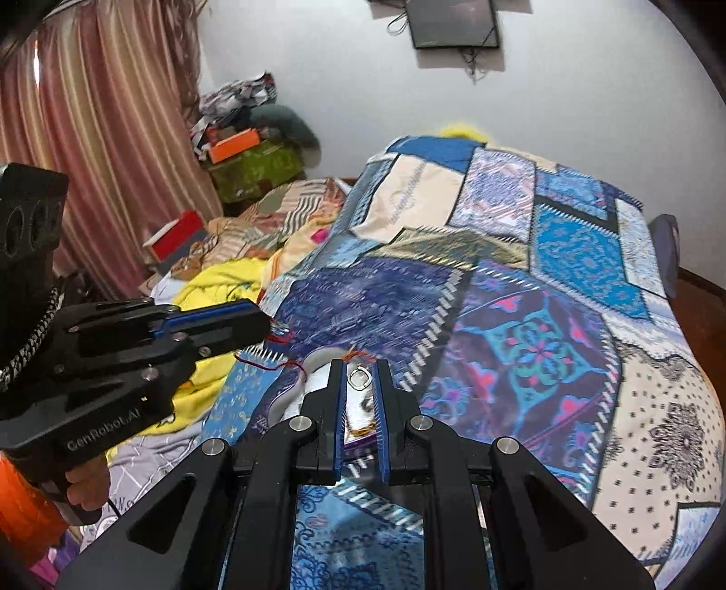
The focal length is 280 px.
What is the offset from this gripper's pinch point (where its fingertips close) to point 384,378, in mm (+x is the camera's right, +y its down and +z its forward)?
(10, -8, -29)

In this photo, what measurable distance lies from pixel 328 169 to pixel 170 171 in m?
1.039

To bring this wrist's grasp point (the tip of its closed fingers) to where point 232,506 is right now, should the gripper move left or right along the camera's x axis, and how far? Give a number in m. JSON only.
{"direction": "left", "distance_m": 0.032}

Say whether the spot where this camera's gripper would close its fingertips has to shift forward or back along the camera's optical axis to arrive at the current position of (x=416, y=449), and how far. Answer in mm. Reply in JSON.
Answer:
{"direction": "back", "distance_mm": 60}

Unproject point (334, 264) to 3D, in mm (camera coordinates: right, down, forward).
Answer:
(-27, -48, 380)

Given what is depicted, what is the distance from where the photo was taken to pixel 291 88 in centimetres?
131.3

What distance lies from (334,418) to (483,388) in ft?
0.635

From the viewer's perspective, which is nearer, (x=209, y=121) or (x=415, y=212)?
(x=415, y=212)

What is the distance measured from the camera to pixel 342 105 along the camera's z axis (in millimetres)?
1295

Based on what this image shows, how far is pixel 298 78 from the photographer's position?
124.9 cm

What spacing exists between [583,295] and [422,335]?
277 millimetres

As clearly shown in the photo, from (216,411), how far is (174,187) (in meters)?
1.682

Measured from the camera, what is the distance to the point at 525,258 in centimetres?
35.4

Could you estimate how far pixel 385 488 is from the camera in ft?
0.591

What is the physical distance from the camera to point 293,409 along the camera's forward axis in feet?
0.730

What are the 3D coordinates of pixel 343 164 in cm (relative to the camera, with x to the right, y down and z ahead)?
(-6.2, -83.5, 158.1)

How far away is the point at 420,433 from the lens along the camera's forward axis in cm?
7.1

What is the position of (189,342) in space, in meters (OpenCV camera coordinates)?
(-0.064, 0.017, 0.095)

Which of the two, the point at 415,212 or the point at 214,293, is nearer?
the point at 214,293

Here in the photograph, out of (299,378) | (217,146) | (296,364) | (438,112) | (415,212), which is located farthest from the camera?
(217,146)

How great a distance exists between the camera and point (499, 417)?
0.671 ft

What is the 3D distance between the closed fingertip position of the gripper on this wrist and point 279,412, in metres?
0.122

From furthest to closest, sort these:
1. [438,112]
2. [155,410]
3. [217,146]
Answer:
[217,146]
[438,112]
[155,410]

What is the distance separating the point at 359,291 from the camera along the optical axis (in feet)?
1.065

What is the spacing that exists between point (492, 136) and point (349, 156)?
33.11 inches

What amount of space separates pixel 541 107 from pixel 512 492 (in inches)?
56.57

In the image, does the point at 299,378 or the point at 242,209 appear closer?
the point at 299,378
